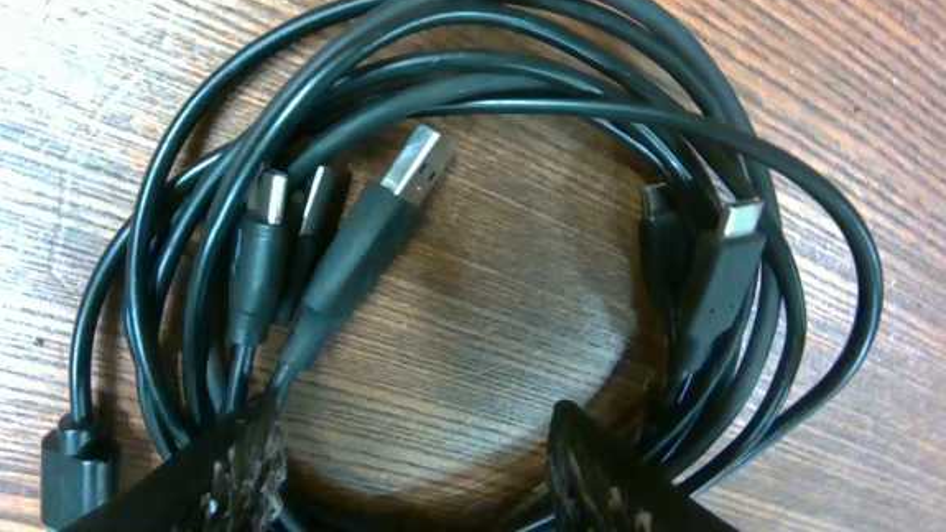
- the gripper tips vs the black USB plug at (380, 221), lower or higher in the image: Lower.
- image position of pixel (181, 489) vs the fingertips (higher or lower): Lower.
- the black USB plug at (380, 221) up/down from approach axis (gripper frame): 3.5 centimeters up.
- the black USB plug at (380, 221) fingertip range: 3.7 centimeters.
